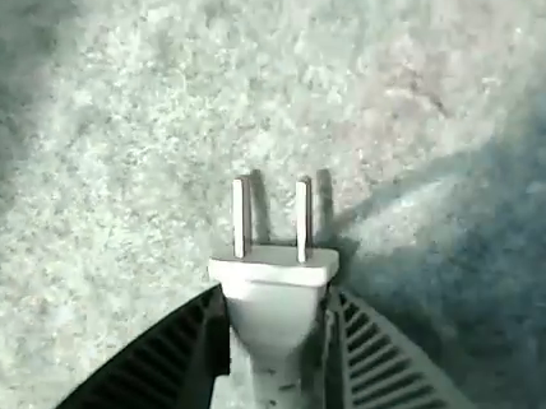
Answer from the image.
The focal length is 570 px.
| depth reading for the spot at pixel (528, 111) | 10.3 centimeters |
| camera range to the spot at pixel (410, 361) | 9.8 centimeters |
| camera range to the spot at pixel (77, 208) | 11.8 centimeters |
